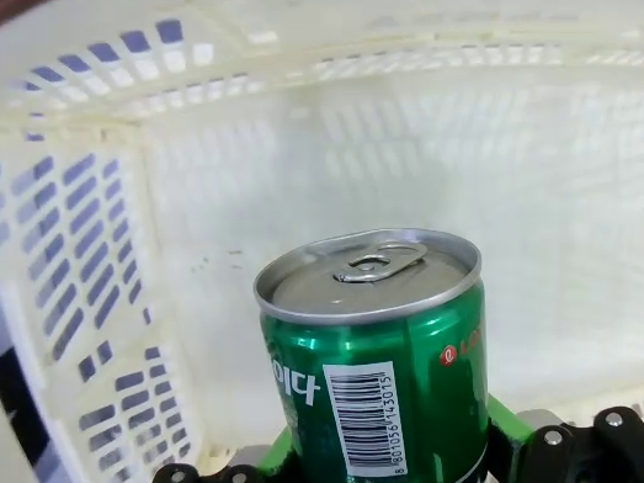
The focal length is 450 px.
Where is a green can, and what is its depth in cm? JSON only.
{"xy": [374, 318], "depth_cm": 8.6}
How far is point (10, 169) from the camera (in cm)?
13.4
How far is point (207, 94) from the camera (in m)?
0.212
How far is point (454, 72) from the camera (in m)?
0.242
